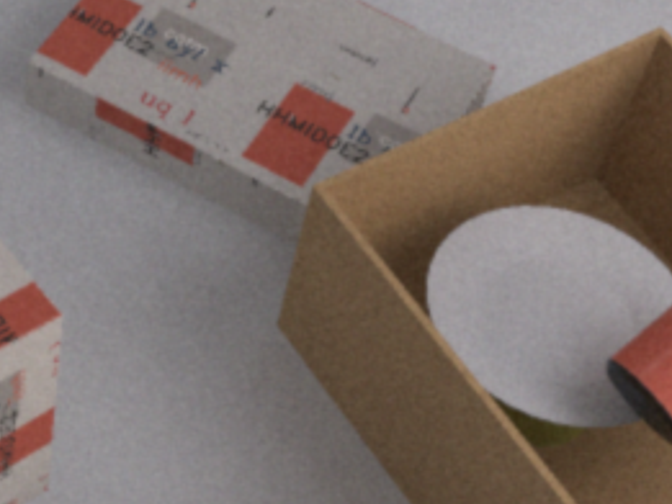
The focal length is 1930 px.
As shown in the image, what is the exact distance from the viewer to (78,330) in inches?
54.94

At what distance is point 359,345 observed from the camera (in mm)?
1327

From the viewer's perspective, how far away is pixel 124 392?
1372mm

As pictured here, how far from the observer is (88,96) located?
1461 mm

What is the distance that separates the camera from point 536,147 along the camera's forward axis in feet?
4.73
